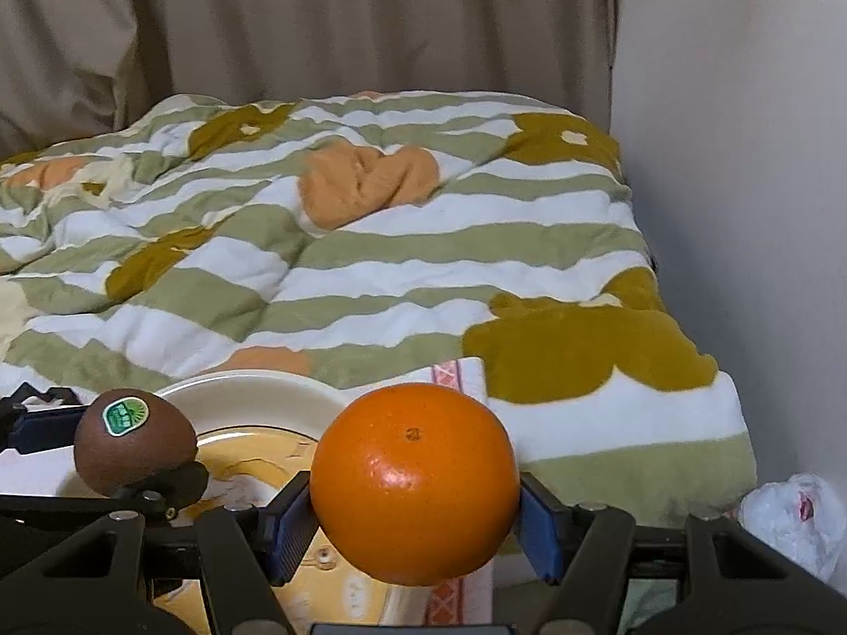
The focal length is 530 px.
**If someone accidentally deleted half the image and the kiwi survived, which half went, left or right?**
Right

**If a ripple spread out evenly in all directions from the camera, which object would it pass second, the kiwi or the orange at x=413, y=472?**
The kiwi

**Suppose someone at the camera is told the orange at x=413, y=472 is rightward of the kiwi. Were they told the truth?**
Yes

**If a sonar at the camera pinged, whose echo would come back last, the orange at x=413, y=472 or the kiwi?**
The kiwi

